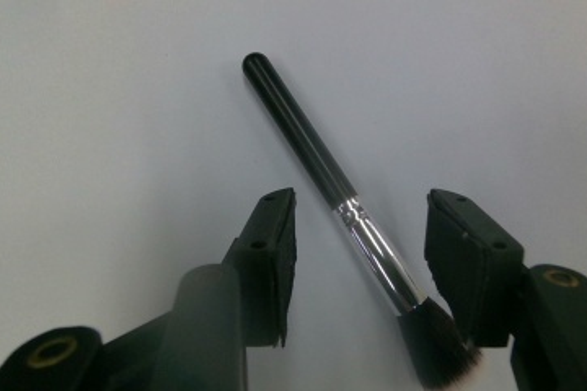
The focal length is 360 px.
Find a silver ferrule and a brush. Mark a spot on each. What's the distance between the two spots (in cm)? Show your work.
Silver ferrule: pixel (406, 297), depth ≈ 12.7 cm
Brush: pixel (442, 355), depth ≈ 12.0 cm
Difference across the image ≈ 2.1 cm
Depth difference = 12.7 - 12.0 = 0.7 cm
Straight-line distance = sqrt(difference across the image^2 + depth difference^2) = sqrt(2.1^2 + 0.7^2) = 2.2 cm
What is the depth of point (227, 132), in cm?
15.0
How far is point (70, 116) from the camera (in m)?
0.153
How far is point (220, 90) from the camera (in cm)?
15.2
